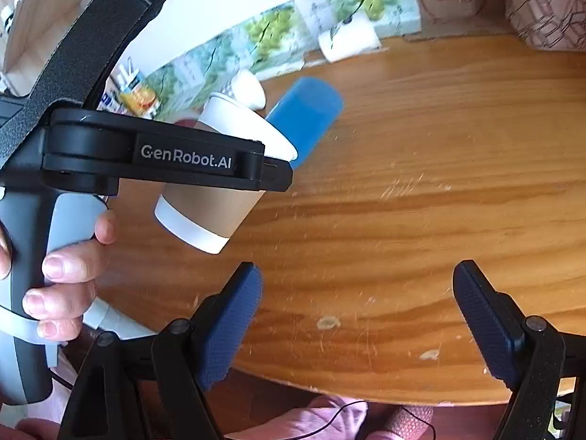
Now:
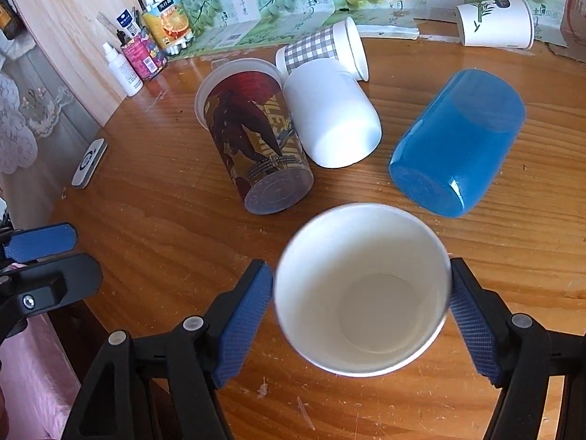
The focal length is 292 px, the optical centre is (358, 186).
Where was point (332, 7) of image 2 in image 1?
[251, 61]
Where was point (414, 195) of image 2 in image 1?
hidden
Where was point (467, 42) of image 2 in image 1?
[332, 59]
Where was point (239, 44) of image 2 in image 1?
[191, 104]
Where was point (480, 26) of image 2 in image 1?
[333, 45]
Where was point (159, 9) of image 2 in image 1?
[130, 88]
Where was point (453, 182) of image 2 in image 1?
hidden
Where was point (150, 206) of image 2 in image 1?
[140, 220]
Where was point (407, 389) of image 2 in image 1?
[268, 279]
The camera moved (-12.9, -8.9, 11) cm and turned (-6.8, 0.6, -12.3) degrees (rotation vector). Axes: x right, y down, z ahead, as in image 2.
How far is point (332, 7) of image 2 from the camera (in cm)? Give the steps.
In image 1: (251, 61)
Lens distortion: too large to triangulate
Depth by eye ≈ 42.1 cm
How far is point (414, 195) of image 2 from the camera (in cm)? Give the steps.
In image 1: hidden, so can't triangulate
Depth by eye ≈ 20.0 cm
